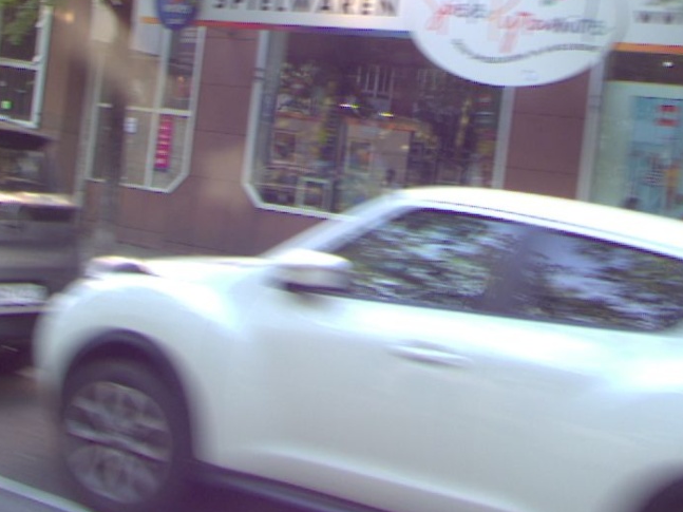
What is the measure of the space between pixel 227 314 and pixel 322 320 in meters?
0.44

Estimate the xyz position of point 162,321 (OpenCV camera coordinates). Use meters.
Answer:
(-0.75, 0.26, 4.41)

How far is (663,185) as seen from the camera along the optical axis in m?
12.5

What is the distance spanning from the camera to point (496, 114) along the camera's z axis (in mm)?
13563

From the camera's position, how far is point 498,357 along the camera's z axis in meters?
3.76

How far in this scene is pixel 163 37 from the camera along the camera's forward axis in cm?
1587

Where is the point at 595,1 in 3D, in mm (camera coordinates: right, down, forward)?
(2756, -2644, 11082)

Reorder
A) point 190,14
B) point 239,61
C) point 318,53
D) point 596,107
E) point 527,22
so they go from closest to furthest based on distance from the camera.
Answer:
point 527,22 < point 596,107 < point 190,14 < point 239,61 < point 318,53

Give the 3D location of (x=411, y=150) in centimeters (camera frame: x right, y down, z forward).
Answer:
(142, -208, 2106)

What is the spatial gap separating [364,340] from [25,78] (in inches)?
520

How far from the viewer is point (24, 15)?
13267mm

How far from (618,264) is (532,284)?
311mm

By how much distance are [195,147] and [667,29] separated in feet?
24.4

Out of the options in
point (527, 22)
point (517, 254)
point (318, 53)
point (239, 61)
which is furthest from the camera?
point (318, 53)

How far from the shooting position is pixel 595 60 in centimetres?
1110

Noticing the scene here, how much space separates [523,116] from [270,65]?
4.18 m

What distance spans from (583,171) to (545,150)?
1.81ft

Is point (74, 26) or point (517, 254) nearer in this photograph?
point (517, 254)

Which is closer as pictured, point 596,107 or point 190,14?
point 596,107

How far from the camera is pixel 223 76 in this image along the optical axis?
50.3ft

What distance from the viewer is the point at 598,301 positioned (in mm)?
4393

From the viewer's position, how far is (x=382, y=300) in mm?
4070

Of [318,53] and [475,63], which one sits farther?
[318,53]
